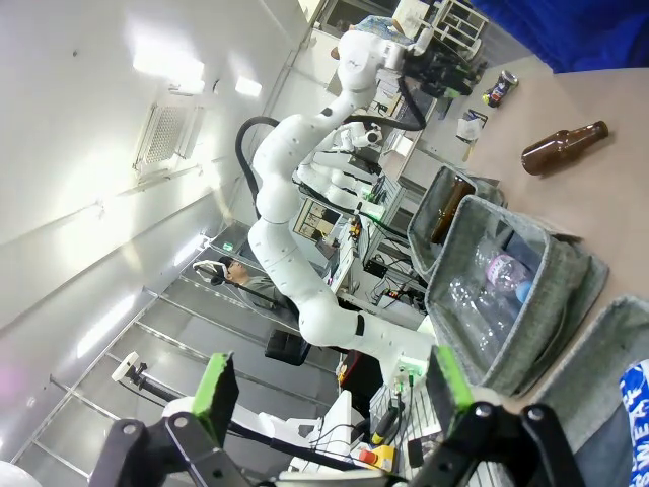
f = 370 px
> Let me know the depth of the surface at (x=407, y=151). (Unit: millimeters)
2095
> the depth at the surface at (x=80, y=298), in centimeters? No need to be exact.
258
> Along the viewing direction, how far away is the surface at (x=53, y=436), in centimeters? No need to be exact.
199
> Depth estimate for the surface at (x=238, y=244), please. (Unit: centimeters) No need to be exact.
514
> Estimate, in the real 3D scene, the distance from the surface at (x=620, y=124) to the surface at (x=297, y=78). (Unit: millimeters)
5681
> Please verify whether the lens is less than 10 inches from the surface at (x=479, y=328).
No
